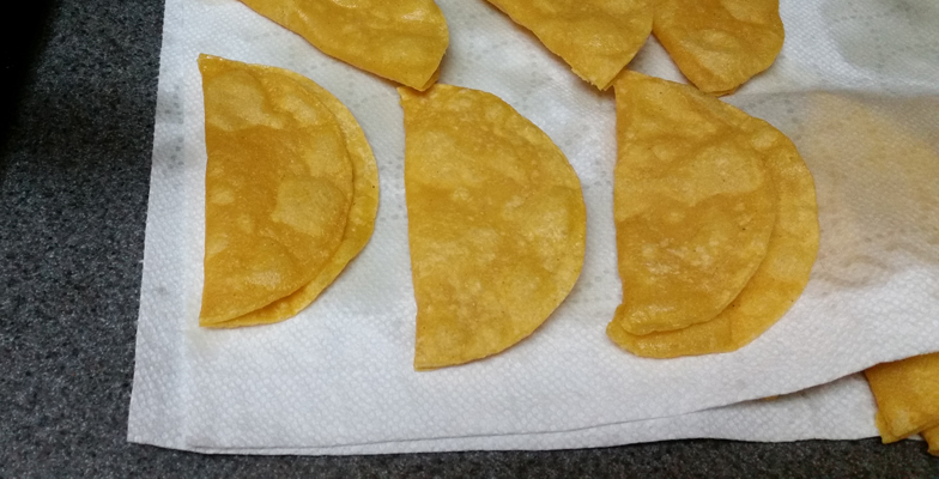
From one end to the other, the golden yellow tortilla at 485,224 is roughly 14 centimetres.
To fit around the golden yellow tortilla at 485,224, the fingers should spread 9 centimetres.
